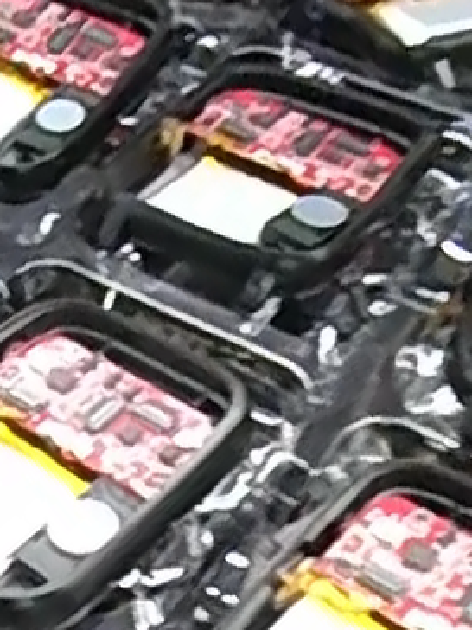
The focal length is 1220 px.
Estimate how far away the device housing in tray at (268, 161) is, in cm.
17.9
